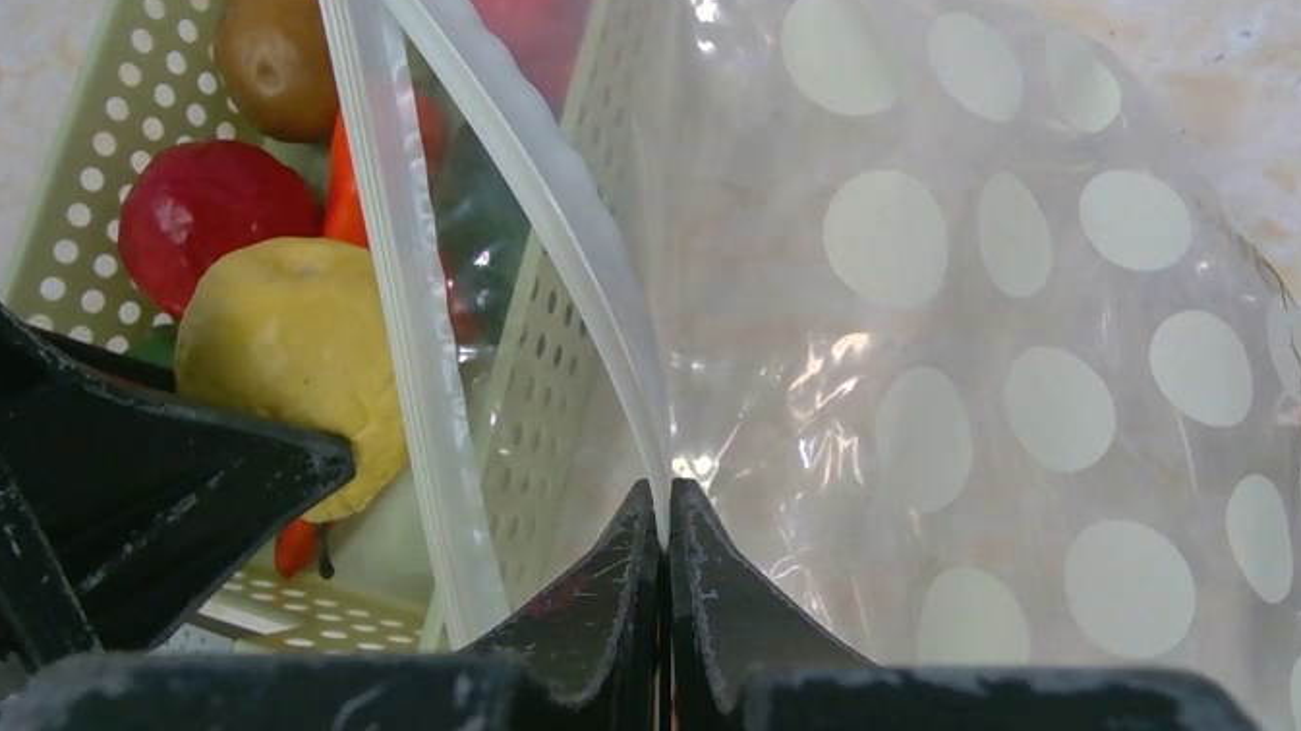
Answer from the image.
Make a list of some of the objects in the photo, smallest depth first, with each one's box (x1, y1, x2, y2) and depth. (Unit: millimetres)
- yellow potato: [174, 238, 408, 522]; 226 mm
- red apple: [118, 139, 323, 317]; 303 mm

